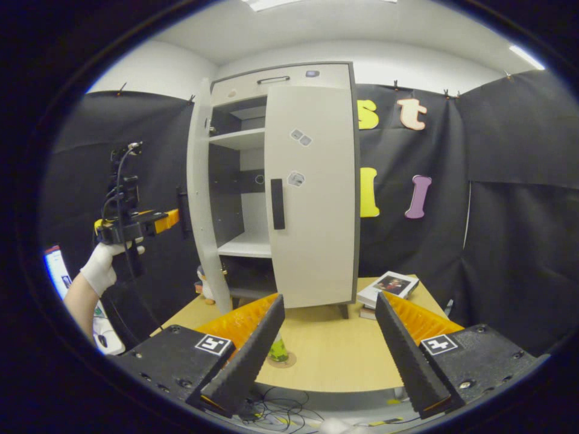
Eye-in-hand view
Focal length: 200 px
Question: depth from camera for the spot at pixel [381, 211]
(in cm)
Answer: About 99.6 cm.

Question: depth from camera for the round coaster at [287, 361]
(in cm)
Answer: About 44.7 cm.

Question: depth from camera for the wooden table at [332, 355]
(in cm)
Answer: About 46.0 cm.

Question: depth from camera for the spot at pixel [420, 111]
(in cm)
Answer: About 80.2 cm.

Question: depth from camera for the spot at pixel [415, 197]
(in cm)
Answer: About 92.9 cm.

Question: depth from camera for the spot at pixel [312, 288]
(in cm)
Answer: About 59.8 cm.

